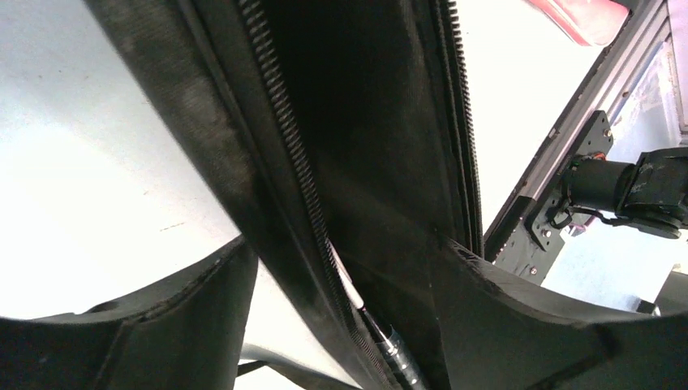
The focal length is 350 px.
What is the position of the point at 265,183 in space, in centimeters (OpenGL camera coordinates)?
(-2.0, 0.3, -8.7)

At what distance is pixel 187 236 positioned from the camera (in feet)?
0.767

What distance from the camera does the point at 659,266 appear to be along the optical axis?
0.743 meters

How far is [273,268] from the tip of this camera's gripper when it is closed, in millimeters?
47

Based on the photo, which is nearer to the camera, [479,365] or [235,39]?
[235,39]

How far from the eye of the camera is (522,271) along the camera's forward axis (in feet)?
1.486

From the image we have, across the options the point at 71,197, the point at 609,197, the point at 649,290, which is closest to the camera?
the point at 71,197

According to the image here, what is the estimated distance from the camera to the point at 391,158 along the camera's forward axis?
0.131 m

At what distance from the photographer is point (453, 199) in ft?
0.416

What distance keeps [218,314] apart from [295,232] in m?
0.034

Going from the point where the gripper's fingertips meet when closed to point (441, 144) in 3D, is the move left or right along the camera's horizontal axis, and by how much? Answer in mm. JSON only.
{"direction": "right", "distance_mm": 33}

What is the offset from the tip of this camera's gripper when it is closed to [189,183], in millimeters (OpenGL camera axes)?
(-101, 26, -79)

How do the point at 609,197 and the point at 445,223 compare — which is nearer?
the point at 445,223

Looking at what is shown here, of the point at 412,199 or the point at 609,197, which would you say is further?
the point at 609,197

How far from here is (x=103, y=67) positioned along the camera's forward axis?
19.2 cm

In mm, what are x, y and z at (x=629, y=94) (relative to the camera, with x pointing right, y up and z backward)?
(420, 151, -511)

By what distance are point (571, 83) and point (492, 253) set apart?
237mm

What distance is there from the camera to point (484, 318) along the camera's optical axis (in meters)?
0.088

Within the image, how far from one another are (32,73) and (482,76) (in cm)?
34.9

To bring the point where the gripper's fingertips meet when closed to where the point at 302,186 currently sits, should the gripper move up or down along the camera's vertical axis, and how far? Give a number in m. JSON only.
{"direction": "up", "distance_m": 0.020}

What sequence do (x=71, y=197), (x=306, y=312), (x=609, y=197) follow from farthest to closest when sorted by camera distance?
(x=609, y=197) → (x=71, y=197) → (x=306, y=312)

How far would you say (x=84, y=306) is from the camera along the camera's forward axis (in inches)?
8.32

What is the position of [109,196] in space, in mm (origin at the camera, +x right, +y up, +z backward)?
(-141, 0, -206)

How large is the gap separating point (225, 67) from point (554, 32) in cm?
44.9

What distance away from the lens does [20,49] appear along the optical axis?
0.174 m

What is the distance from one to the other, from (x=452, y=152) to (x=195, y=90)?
8.0 centimetres

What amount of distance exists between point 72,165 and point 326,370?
0.259 meters
